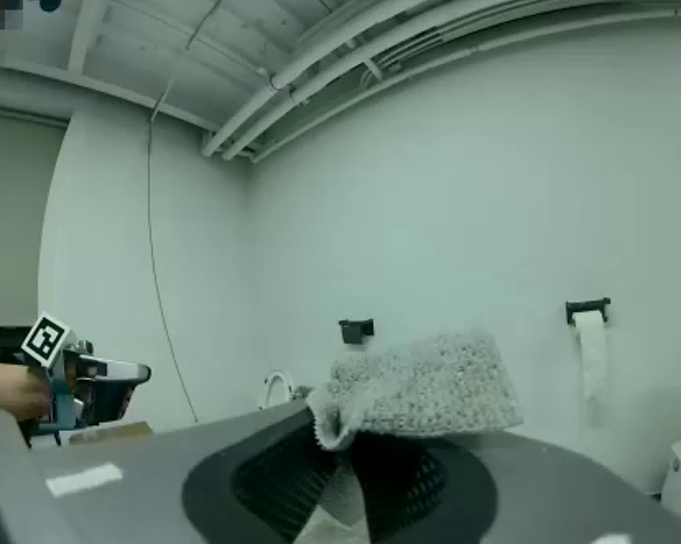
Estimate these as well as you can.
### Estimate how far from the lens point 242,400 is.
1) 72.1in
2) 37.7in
1)

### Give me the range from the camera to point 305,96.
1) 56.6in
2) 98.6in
1)

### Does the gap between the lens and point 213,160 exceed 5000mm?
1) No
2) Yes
1)

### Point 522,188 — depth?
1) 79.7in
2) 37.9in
2)

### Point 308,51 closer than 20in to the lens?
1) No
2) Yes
1)

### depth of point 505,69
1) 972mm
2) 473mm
1)

